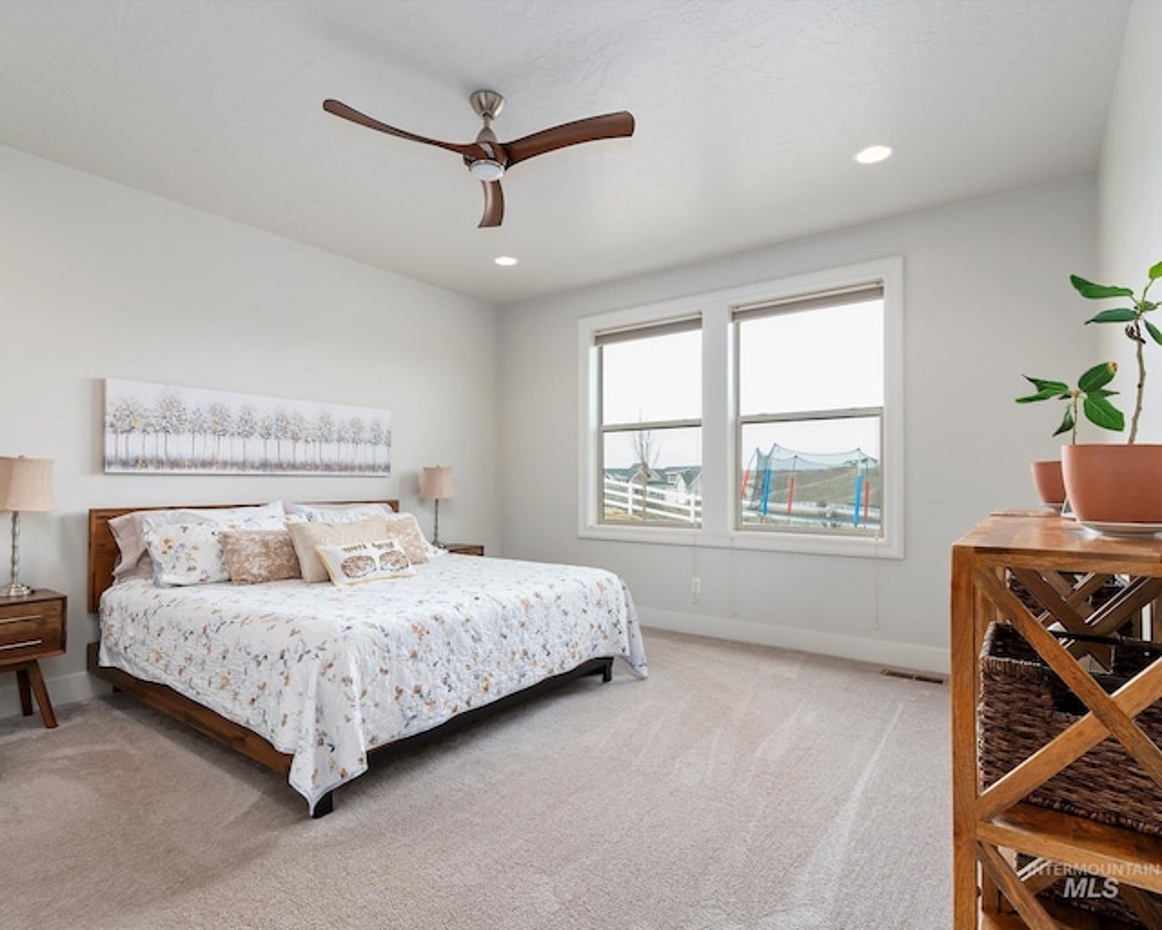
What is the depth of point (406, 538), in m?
4.016
